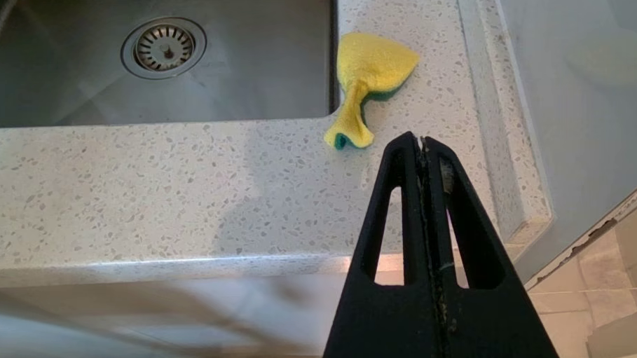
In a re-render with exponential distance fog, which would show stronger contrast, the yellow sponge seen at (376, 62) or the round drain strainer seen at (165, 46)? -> the yellow sponge
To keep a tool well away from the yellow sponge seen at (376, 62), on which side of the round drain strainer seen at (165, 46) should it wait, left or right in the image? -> left
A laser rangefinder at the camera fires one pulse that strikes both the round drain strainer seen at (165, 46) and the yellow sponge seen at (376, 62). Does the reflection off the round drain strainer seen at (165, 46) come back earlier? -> no
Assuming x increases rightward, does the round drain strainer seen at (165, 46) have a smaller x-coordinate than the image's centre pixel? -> yes
